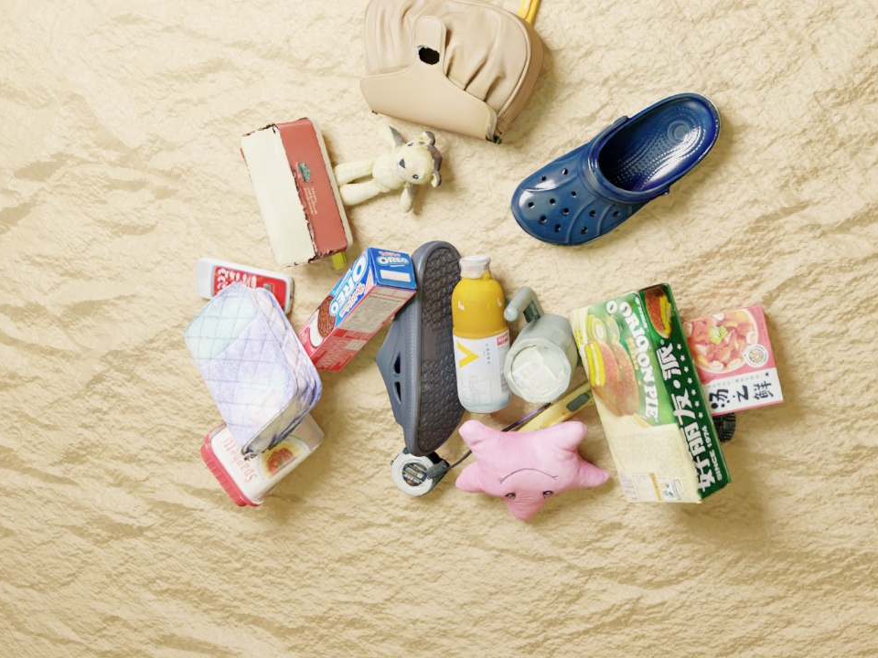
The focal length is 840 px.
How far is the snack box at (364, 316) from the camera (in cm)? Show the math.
Edges: (407, 253), (308, 356)
True size parallel to the image plane ≈ 17.2 cm
Apparent size = √((407 − 308)² + (356 − 253)²) = 143 px
Depth = focal length × true size / apparent size = 840 × 17.2 / 143 = 101.0 cm
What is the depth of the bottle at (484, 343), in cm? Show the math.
Edges: (477, 254), (483, 413)
True size parallel to the image plane ≈ 19.2 cm
Apparent size = √((483 − 477)² + (413 − 254)²) = 159 px
Depth = focal length × true size / apparent size = 840 × 19.2 / 159 = 101.4 cm
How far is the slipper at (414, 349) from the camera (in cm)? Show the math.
Edges: (421, 245), (426, 455)
True size parallel to the image plane ≈ 26.0 cm
Apparent size = √((426 − 421)² + (455 − 245)²) = 210 px
Depth = focal length × true size / apparent size = 840 × 26.0 / 210 = 104.0 cm
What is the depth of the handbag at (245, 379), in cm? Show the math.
Edges: (214, 295), (290, 433)
True size parallel to the image plane ≈ 19.6 cm
Apparent size = √((290 − 214)² + (433 − 295)²) = 158 px
Depth = focal length × true size / apparent size = 840 × 19.6 / 158 = 104.2 cm
